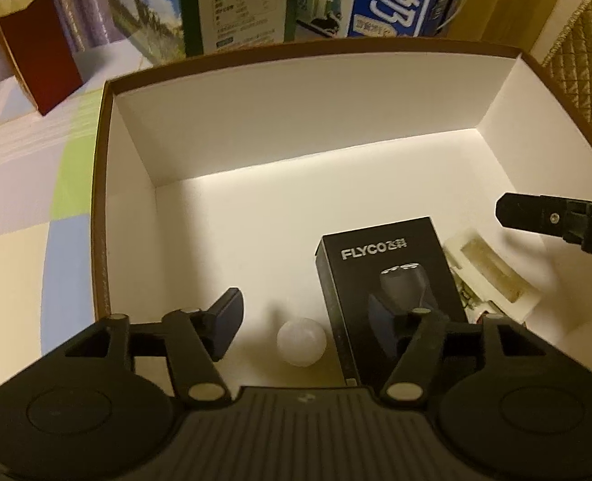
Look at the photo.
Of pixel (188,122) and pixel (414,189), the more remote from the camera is pixel (414,189).
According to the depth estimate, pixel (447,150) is 31 cm from the camera.
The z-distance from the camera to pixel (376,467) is 4 cm.
